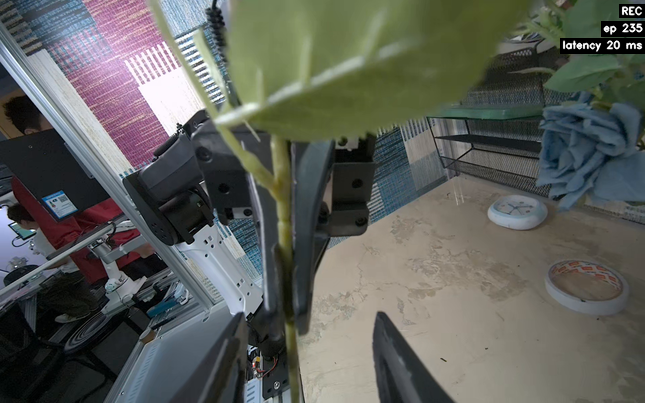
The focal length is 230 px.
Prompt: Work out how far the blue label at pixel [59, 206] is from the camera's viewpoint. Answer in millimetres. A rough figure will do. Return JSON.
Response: {"value_mm": 672}

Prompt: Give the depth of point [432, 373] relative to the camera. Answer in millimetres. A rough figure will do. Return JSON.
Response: {"value_mm": 385}

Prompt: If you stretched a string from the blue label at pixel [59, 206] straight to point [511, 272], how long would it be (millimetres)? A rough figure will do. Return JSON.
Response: {"value_mm": 1194}

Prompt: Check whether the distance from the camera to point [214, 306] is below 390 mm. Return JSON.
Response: {"value": false}

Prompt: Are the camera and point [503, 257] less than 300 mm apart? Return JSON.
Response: {"value": false}

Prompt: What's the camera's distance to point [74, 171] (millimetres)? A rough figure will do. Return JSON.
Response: {"value_mm": 654}

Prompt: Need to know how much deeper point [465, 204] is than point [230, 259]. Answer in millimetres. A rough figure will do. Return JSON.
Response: {"value_mm": 235}

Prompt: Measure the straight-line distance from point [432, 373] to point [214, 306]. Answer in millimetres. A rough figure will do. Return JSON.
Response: {"value_mm": 704}

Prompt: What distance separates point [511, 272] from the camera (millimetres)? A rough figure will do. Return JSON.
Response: {"value_mm": 467}

